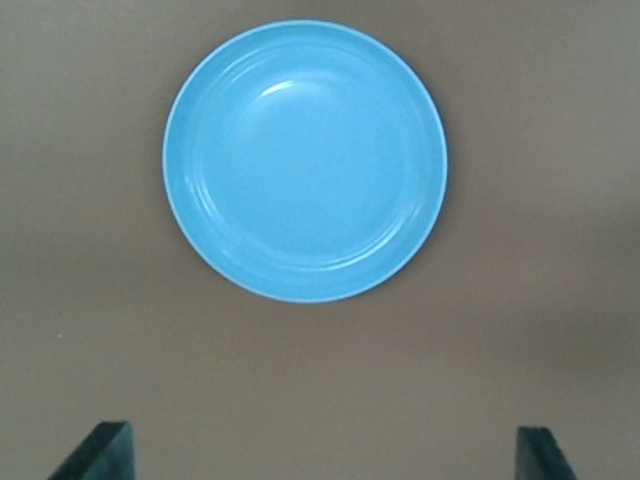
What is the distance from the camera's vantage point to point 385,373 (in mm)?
513

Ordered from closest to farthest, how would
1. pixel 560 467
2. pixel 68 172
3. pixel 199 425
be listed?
pixel 560 467, pixel 68 172, pixel 199 425

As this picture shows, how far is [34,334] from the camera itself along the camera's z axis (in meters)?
0.536

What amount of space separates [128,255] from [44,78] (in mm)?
144

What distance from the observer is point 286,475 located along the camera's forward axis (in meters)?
0.544

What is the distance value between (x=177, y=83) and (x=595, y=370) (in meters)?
0.383

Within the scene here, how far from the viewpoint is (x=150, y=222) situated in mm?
503

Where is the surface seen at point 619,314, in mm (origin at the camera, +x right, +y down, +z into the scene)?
(228, 57, 481)

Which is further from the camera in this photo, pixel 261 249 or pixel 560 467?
pixel 261 249

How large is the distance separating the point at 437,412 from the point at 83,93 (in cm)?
36.2

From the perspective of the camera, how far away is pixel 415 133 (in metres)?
0.454

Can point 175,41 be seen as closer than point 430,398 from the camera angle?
Yes

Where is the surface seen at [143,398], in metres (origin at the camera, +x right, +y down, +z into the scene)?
(-0.140, 0.126, 0.540)

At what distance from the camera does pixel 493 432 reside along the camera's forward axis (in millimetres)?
515

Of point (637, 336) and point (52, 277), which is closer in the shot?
point (637, 336)

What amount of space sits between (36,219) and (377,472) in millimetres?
333

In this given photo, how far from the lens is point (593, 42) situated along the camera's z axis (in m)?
0.435

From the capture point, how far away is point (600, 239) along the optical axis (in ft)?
1.536

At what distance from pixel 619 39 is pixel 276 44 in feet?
0.788

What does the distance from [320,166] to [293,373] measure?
0.546 ft

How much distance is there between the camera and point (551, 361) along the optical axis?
1.626 ft

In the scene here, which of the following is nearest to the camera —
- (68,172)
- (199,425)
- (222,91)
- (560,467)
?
(560,467)

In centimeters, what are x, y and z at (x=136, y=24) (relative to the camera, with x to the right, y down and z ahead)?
(-13.0, -15.5, 46.7)
